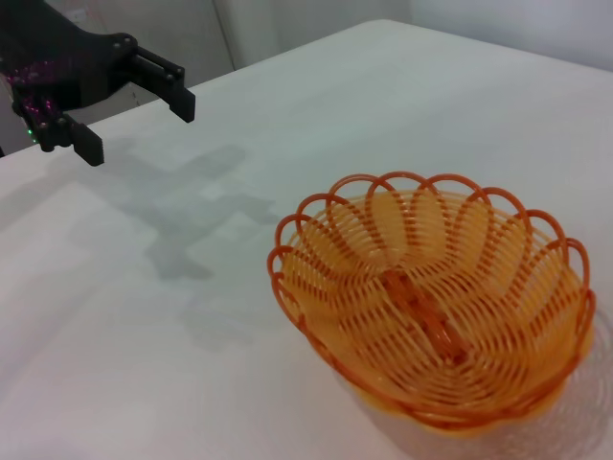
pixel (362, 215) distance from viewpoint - 35.9 centimeters
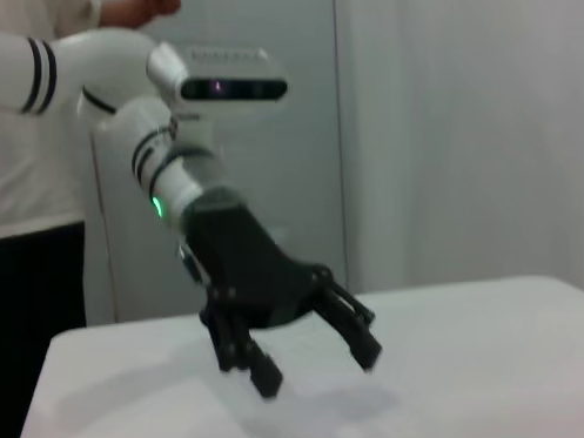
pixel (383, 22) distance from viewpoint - 168.5 centimeters
